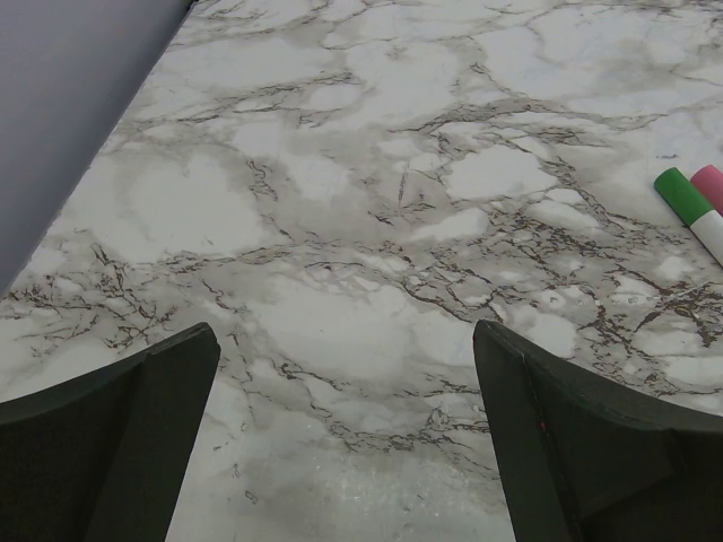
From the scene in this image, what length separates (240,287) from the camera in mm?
229

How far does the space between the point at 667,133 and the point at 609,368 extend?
148mm

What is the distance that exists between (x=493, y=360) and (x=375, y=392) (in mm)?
74

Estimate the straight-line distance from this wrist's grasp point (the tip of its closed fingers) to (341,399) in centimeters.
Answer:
5.5

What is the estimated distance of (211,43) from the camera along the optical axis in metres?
0.352

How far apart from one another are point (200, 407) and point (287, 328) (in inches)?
3.19

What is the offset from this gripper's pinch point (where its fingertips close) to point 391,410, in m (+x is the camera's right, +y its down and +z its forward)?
(0.018, 0.038, 0.038)

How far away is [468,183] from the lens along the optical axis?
244 millimetres

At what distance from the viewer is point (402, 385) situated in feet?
0.629

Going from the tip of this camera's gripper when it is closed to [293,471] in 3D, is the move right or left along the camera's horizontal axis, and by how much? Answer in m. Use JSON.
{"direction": "left", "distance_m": 0.022}

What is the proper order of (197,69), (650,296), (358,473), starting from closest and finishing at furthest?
1. (358,473)
2. (650,296)
3. (197,69)

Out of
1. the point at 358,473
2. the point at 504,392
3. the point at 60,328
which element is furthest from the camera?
the point at 60,328

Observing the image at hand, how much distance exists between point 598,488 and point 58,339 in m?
0.251

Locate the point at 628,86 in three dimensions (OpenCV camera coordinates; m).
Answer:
(0.161, -0.116, 0.267)

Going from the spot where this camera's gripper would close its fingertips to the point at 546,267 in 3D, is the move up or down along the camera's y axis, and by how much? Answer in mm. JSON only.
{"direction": "up", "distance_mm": 23}

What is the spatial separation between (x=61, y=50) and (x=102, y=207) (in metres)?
0.121

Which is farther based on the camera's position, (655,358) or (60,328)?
(60,328)

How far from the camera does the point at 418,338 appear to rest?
0.662 ft

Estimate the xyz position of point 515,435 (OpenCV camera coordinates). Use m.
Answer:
(0.038, 0.040, 0.111)

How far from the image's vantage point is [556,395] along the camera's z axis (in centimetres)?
8.8

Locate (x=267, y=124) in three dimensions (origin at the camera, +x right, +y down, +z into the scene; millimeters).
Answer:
(-65, -101, 292)

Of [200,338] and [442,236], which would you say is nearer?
[200,338]

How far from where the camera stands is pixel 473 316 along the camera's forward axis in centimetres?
20.4

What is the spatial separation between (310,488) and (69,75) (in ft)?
1.036

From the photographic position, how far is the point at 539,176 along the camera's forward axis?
240 millimetres

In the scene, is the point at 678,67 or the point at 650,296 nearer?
the point at 650,296

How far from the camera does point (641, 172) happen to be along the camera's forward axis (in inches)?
9.19
